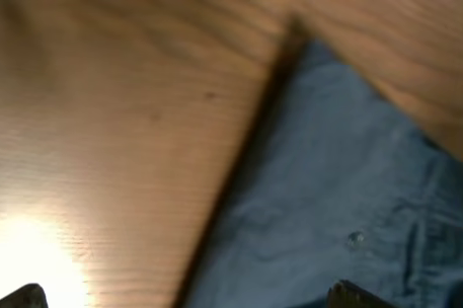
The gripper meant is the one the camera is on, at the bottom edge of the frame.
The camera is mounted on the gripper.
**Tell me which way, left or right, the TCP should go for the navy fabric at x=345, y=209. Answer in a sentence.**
Relative to my fingers, the navy fabric at x=345, y=209 is on my right.

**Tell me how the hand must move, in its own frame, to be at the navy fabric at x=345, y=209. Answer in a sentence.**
The TCP reaches the navy fabric at x=345, y=209 after a tool-frame translation of 13.2 cm right, 6.8 cm down and 16.6 cm forward.

